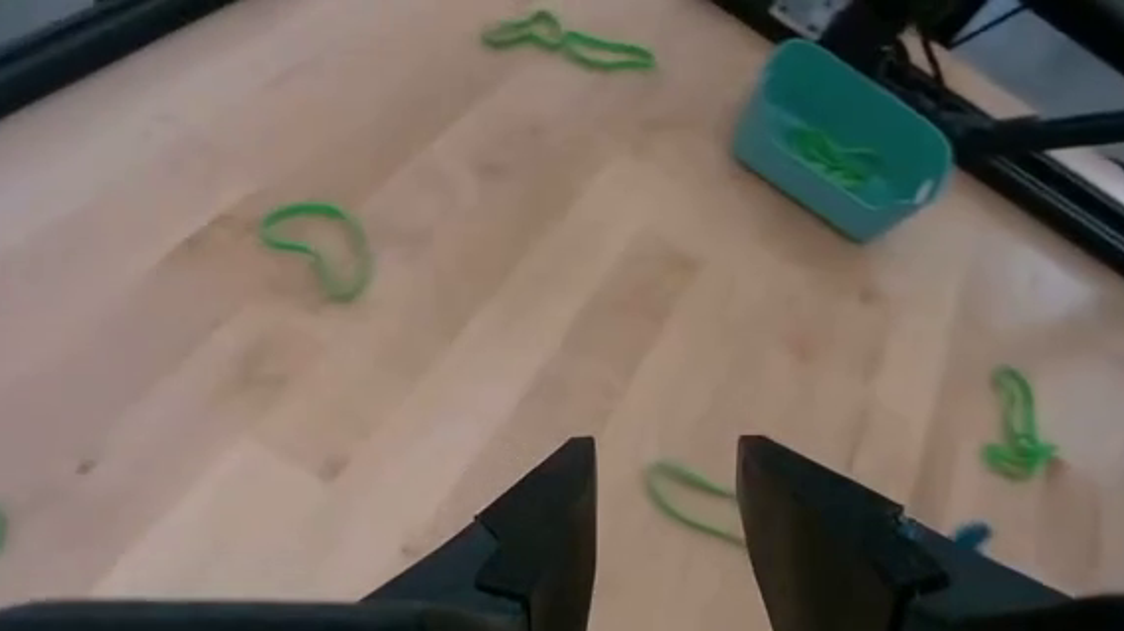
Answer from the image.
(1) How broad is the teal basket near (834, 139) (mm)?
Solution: 158mm
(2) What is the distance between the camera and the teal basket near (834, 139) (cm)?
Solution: 52.7cm
